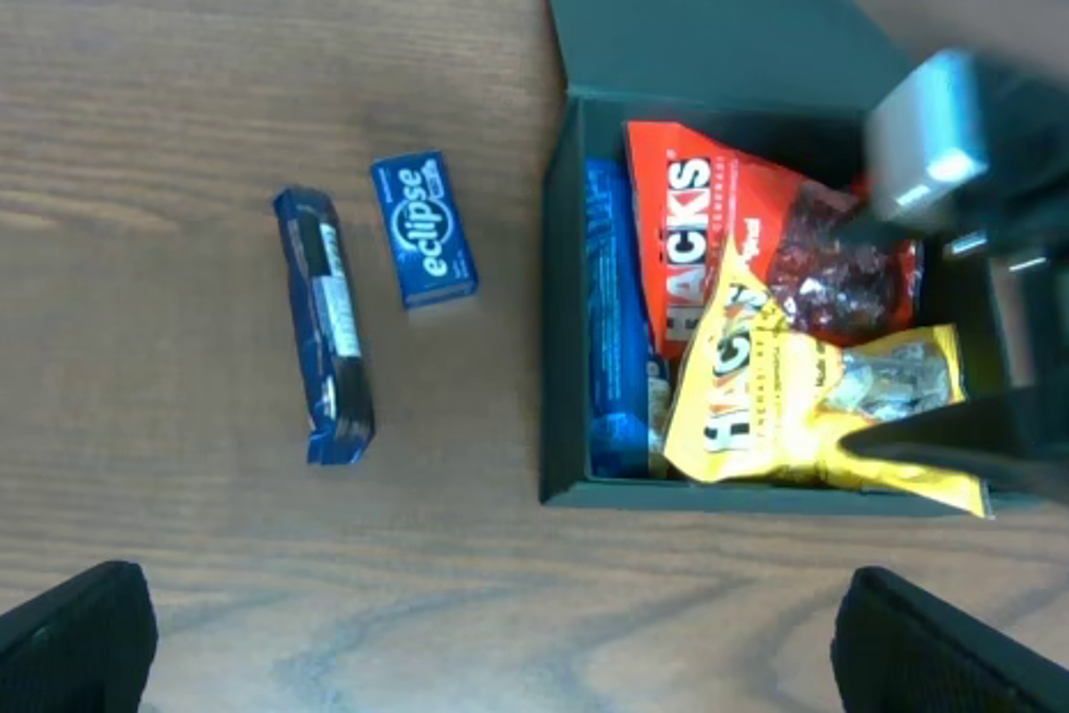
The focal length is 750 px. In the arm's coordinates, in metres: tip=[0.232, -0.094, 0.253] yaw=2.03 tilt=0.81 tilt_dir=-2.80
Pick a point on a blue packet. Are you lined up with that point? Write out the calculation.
Blue packet: pixel (327, 336)
Where the gripper would land if it went straight down: (412, 607)
Gap right in the picture ≈ -0.045 m
Gap up in the picture ≈ 0.118 m
Picture right, in the arm's axes = (cos(yaw), sin(yaw)) = (cos(2.03), sin(2.03)) = (-0.443, 0.896)
Picture up, in the arm's axes = (-sin(yaw), cos(yaw)) = (-0.896, -0.443)
Move = gap right × picture right + gap up × picture up = -0.045 × (-0.443, 0.896) + 0.118 × (-0.896, -0.443) = (-0.086, -0.093) m
Goal = tip + move = (0.232, -0.094) + (-0.086, -0.093) = (0.146, -0.187) m
Distance to move = √((-0.086)² + (-0.093)²) = 0.127 m
Lined up (within 0.02 m)? 0.127 ≥ 0.02, so no
